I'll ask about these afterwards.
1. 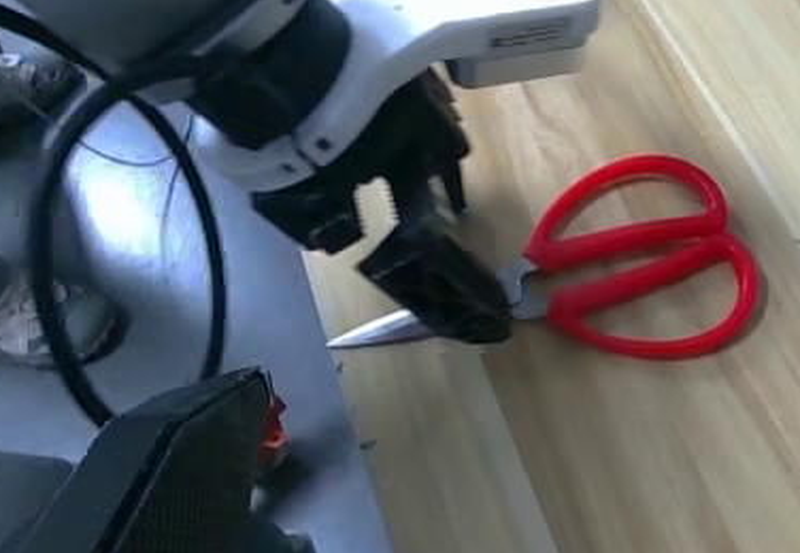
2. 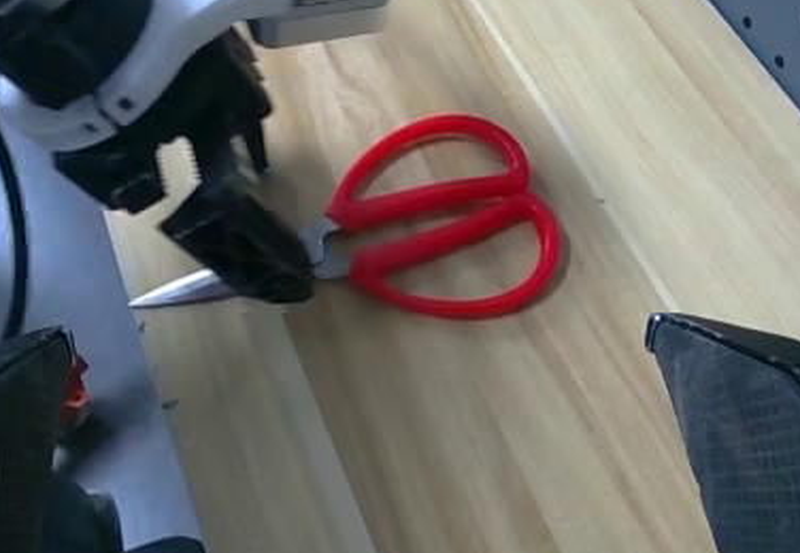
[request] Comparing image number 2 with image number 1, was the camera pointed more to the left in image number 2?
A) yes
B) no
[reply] B
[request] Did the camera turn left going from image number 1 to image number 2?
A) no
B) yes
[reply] A
